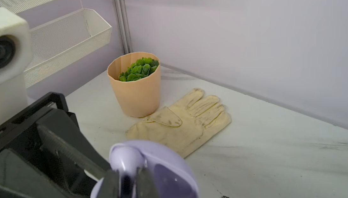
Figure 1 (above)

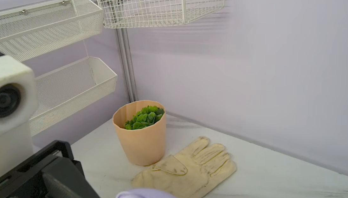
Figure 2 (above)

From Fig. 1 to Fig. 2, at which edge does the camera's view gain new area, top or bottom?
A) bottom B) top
B
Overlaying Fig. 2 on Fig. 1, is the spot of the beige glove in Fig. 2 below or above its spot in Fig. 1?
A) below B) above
A
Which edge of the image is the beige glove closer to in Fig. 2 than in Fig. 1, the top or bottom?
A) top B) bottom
B
